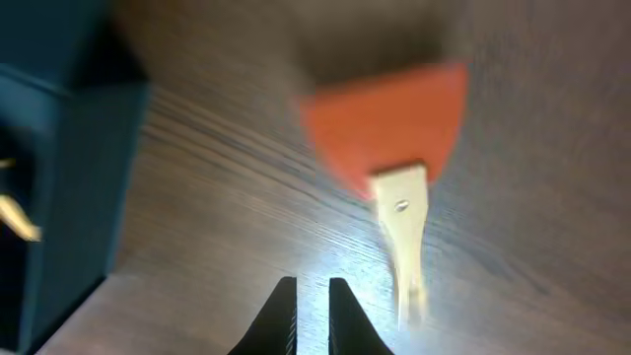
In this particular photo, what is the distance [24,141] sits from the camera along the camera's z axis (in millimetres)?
229

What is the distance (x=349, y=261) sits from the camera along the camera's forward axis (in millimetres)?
268

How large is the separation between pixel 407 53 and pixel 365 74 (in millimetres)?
30

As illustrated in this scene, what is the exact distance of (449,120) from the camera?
0.208 meters

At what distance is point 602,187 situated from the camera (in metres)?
0.239

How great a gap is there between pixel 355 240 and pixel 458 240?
0.275 feet

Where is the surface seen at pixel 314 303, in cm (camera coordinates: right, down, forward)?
(0.1, 11.4, 28.6)

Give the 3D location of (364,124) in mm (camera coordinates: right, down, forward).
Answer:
(32, -32, 201)

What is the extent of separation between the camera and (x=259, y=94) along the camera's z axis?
0.218m

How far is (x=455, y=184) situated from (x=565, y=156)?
0.079m

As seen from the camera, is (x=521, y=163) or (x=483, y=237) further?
(x=483, y=237)

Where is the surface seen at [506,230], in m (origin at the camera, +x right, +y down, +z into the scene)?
(0.155, 0.043, 0.254)

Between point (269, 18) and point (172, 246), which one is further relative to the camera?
point (172, 246)

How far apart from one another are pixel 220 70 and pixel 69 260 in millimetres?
160

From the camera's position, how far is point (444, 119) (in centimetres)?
20.7

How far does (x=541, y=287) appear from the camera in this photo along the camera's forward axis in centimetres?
27.6

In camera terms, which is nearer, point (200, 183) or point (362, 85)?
point (362, 85)

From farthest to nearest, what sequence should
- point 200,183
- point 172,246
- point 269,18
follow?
point 172,246 → point 200,183 → point 269,18

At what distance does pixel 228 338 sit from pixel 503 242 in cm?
26.1

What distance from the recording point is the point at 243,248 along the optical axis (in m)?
0.265

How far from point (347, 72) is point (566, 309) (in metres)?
0.288

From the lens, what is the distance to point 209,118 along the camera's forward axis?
225 mm

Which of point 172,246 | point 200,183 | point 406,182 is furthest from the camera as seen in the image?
point 172,246
